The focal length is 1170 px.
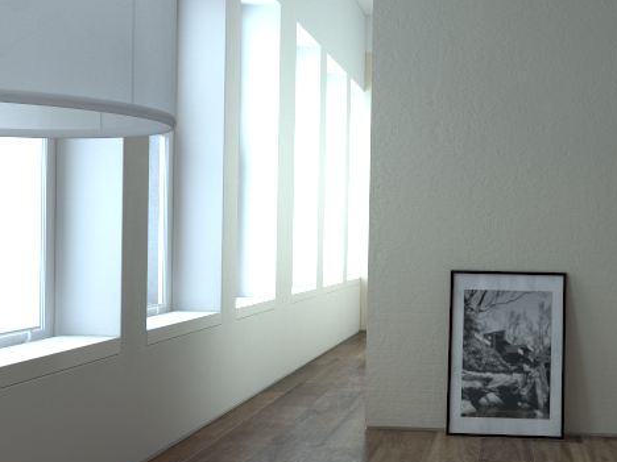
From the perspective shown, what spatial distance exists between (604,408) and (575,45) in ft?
7.22

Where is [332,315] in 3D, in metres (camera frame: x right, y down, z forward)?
(0.26, 0.89, 12.39)

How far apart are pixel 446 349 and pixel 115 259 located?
231cm

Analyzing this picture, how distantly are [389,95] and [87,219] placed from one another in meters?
2.25

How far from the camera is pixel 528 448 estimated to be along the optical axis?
21.3 feet

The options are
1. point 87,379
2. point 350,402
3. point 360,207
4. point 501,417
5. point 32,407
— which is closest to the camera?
point 32,407

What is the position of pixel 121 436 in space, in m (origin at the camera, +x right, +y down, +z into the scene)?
(-0.89, 0.99, 5.69)

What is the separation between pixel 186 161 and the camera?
764 centimetres

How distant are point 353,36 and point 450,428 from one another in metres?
7.58

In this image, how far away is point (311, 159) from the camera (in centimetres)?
1133

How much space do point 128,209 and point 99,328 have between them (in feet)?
1.92

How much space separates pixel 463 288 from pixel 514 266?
13.4 inches

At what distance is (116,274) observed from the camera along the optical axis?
18.6 feet

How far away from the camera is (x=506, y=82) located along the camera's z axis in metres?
7.02

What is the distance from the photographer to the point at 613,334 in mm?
6896

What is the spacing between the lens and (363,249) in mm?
14677

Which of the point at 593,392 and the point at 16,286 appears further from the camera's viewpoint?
the point at 593,392

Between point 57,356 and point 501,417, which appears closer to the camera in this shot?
point 57,356

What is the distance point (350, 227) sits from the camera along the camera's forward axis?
1471 cm

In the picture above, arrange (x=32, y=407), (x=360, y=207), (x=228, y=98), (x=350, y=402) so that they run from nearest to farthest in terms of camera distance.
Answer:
(x=32, y=407) < (x=228, y=98) < (x=350, y=402) < (x=360, y=207)

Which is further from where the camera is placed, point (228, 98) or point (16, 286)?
point (228, 98)

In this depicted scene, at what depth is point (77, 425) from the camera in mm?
5108

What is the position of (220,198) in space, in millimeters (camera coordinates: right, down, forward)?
(-555, -209, 7602)
